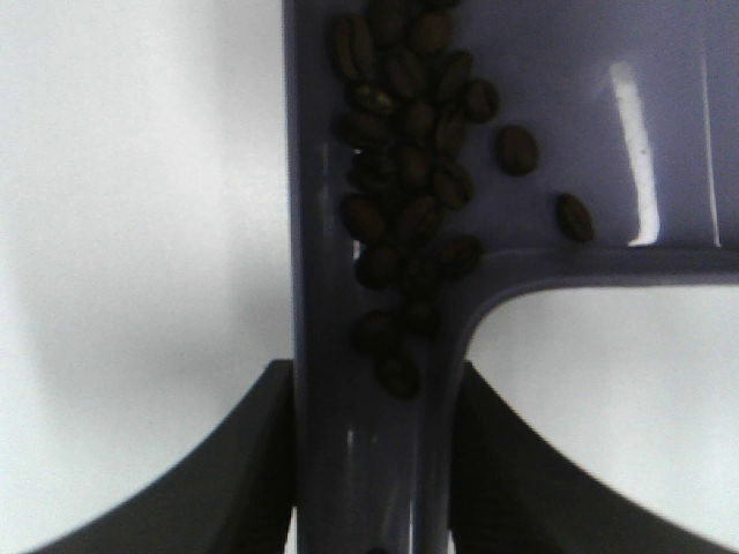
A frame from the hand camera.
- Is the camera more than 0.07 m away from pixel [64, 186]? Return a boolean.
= true
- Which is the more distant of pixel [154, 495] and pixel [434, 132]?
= pixel [434, 132]
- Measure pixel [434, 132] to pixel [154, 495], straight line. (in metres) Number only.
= 0.081
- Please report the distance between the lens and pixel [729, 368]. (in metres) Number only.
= 0.144
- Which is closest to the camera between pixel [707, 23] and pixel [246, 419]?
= pixel [246, 419]
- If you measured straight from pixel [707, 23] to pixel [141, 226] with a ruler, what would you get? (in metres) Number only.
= 0.131
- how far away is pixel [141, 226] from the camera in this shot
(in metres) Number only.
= 0.131
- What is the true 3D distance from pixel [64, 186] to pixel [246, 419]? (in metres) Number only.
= 0.073
